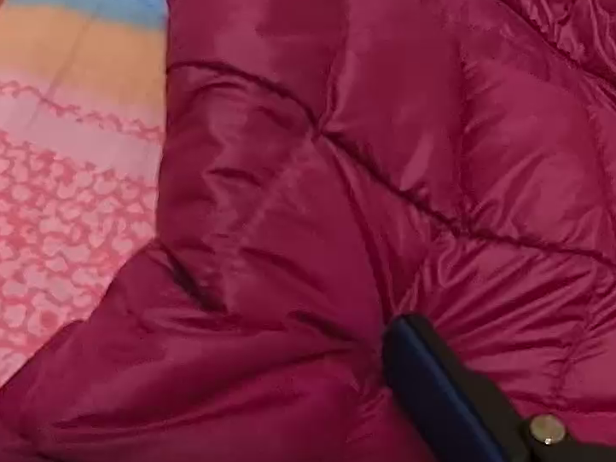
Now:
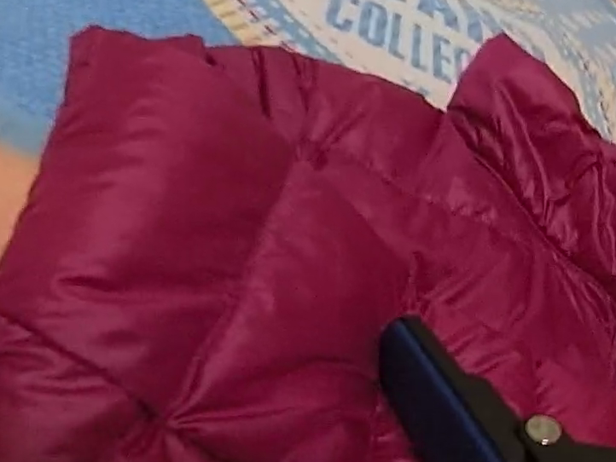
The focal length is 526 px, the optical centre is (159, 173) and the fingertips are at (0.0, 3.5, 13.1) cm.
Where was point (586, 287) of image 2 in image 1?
[601, 89]
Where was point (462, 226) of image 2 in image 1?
[485, 35]
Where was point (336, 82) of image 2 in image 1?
out of view
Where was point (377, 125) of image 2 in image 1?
out of view
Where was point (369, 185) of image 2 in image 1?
[406, 5]
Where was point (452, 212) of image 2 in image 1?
[475, 27]
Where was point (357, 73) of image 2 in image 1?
out of view
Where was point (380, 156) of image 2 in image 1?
out of view
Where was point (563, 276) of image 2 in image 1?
[577, 77]
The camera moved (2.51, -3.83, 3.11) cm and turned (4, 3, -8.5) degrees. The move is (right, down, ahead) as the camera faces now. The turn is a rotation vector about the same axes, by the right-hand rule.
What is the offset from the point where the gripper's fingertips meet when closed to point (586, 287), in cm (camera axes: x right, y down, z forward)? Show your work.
Match in image 1: (601, 89)
Lens distortion: too large to triangulate
Estimated depth ≈ 14.0 cm
Right of the camera ≈ 15.4 cm
Down from the camera ≈ 4.1 cm
Offset = (right, down, depth) - fingertips = (15.4, 4.1, 14.0) - (0.0, 3.5, 13.1) = (15.4, 0.6, 0.9) cm
Between the fingers? no
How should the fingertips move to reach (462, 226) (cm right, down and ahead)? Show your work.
Match in image 1: (485, 35)
Lens distortion: too large to triangulate
Estimated depth ≈ 14.0 cm
Right of the camera ≈ 9.2 cm
Down from the camera ≈ 1.6 cm
Offset = (right, down, depth) - fingertips = (9.2, 1.6, 14.0) - (0.0, 3.5, 13.1) = (9.2, -1.9, 0.9) cm
Between the fingers? no
